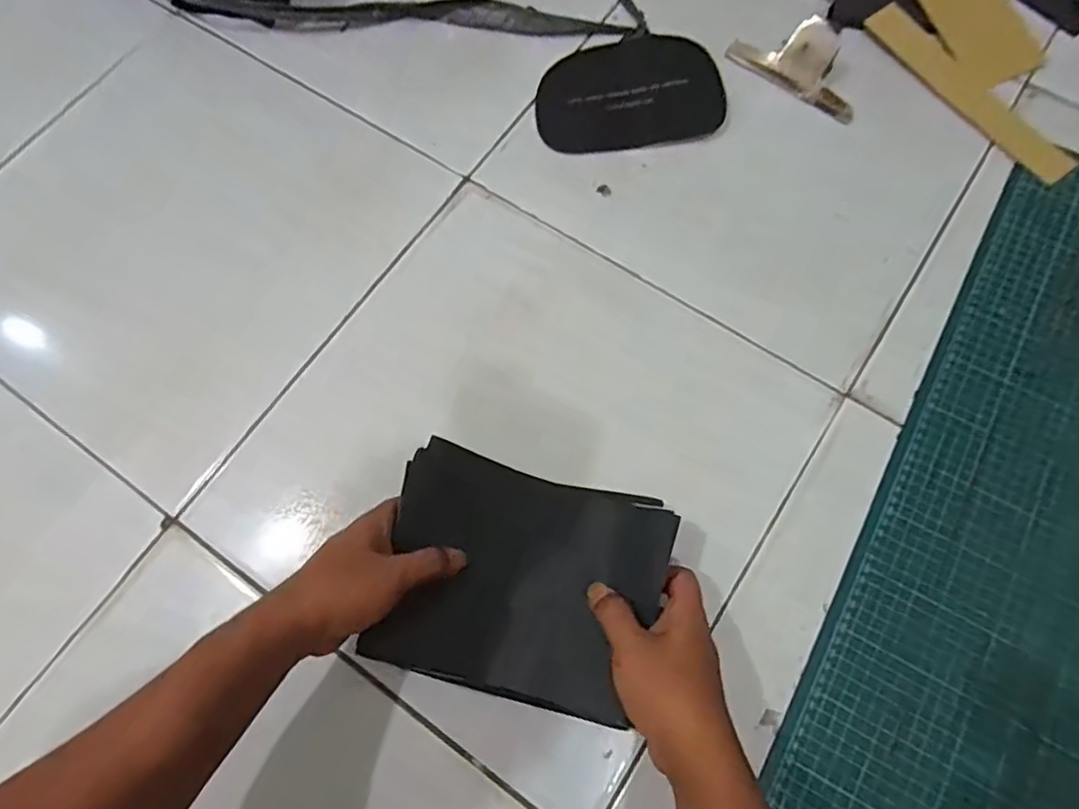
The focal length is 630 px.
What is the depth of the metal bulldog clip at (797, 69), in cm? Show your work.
Edges: (728, 46), (852, 117)
Physical span ≈ 14.1 cm
Span in the image = √((852 - 728)² + (117 - 46)²) = 143 px
Depth = focal length · physical span / span in the image = 630 · 14.1 / 143 = 62.1 cm
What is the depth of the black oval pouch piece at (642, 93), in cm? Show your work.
Edges: (534, 107), (721, 79)
Physical span ≈ 19.0 cm
Span in the image = √((721 - 534)² + (107 - 79)²) = 189 px
Depth = focal length · physical span / span in the image = 630 · 19.0 / 189 = 63.3 cm
